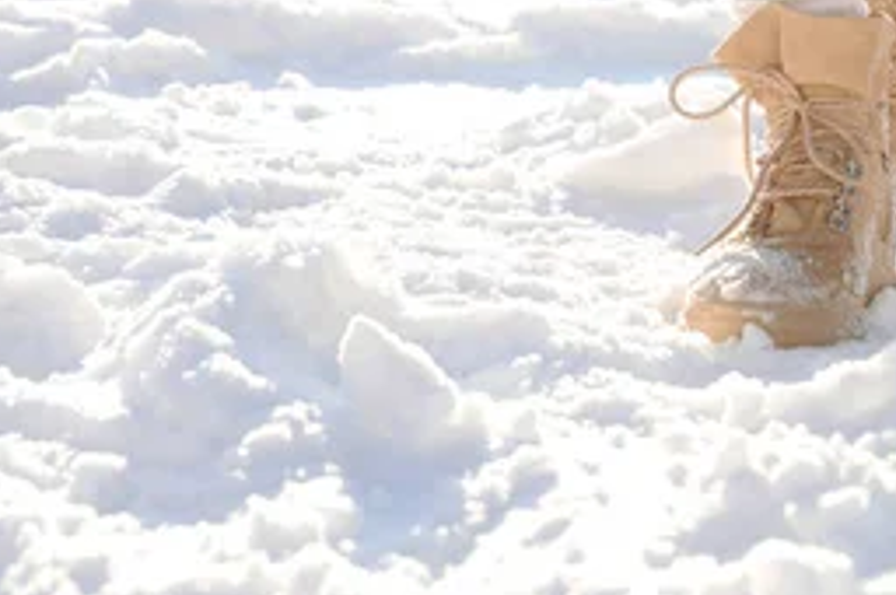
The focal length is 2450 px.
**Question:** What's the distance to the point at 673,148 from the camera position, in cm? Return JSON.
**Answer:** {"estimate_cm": 180}

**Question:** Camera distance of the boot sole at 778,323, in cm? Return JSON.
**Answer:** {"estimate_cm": 143}

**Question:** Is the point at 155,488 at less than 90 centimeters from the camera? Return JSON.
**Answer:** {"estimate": false}

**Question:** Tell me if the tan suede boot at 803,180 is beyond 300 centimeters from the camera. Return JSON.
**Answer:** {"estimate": false}

